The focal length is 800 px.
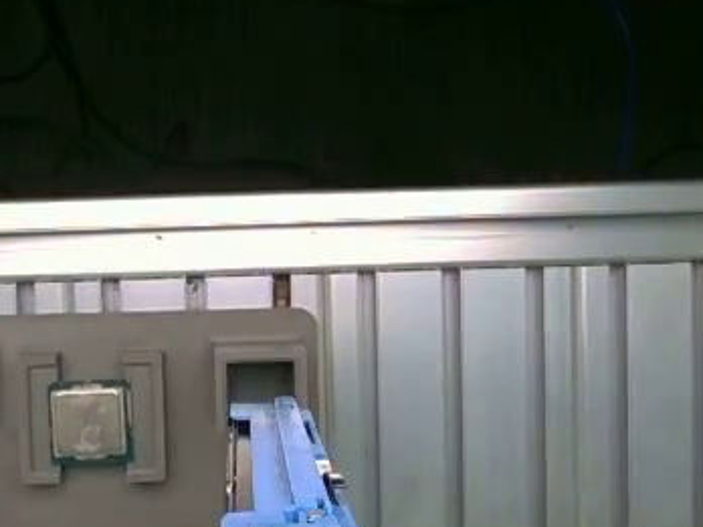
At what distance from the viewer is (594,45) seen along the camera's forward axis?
1268 mm

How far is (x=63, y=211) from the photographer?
1.166ft

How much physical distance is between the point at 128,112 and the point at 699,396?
3.115ft

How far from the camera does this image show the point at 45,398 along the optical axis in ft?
1.109

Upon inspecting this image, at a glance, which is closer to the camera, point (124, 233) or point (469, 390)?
point (124, 233)

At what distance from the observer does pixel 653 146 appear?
1.290 m

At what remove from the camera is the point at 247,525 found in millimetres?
146

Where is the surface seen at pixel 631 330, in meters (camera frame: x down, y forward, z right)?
(0.032, 0.397, 0.131)

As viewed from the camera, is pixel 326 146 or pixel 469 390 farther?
pixel 326 146

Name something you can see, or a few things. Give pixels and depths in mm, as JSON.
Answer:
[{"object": "disk", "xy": [289, 479], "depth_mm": 173}, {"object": "processor chip", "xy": [91, 420], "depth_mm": 339}, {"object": "ribbed metal table", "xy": [568, 451], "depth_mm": 393}]

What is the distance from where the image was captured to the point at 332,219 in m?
0.375

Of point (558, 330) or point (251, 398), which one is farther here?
point (558, 330)

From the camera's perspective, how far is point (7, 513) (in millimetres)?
343

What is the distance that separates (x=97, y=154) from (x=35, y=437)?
0.882m

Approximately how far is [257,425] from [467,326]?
7.19 inches

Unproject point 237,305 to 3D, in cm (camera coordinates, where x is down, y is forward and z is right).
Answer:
(2.0, 36.7, -5.3)

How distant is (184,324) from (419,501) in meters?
0.139

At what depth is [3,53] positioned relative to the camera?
1.129m
